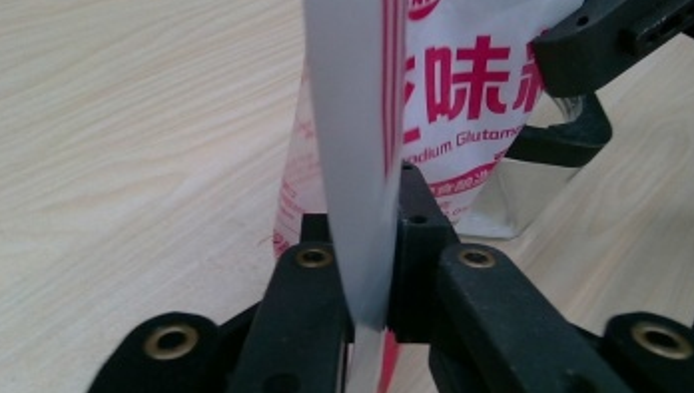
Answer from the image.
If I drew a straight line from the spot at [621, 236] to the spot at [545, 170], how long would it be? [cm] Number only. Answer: 11.3
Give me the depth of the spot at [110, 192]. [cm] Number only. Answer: 21.8
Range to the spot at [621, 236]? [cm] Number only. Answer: 26.3
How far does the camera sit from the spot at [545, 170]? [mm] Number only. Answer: 191
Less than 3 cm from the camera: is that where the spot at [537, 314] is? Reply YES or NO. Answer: NO.
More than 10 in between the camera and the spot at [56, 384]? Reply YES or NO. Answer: NO.
